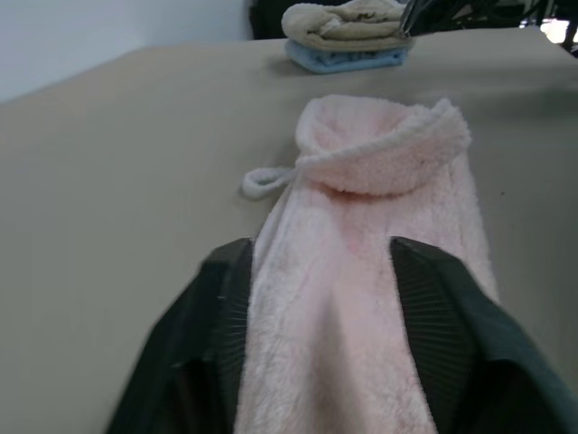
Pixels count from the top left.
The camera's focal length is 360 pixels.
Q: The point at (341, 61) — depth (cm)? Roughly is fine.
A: 48 centimeters.
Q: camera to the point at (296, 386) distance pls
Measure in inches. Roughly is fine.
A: 4 inches.
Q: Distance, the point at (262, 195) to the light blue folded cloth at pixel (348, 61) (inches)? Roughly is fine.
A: 13 inches.
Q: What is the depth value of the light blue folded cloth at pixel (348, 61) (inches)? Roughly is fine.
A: 19 inches.
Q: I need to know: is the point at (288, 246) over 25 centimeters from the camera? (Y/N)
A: N.
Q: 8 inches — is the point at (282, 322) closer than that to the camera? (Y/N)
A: Y.
